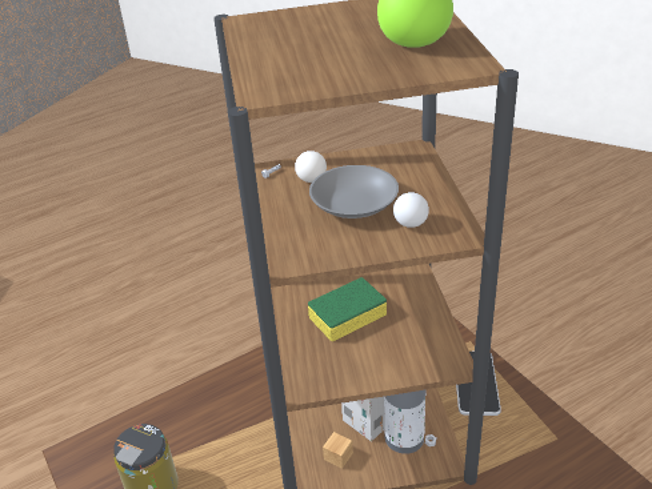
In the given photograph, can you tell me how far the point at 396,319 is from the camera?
1123 millimetres

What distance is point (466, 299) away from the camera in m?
2.891

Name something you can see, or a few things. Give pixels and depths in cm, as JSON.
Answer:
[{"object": "block", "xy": [338, 449], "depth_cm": 116.9}, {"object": "jar", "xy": [146, 465], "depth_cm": 109.3}]

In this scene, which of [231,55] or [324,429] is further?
[324,429]

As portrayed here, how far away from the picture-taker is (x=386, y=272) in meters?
1.209

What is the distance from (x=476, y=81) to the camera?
29.86 inches

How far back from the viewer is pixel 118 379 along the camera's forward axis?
8.701 ft

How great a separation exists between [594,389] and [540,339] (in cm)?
26.5

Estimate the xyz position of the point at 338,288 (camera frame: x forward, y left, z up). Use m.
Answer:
(1.135, -0.018, -0.066)

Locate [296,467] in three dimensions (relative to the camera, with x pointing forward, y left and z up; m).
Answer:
(1.188, 0.047, -0.351)

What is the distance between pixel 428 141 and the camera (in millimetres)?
1094

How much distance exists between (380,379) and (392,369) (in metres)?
0.024

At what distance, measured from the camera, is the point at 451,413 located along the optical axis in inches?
50.05

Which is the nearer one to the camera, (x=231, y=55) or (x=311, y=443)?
(x=231, y=55)

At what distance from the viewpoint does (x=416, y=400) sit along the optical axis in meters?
1.127

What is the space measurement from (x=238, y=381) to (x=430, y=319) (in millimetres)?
412

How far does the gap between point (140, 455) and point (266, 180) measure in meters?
0.447
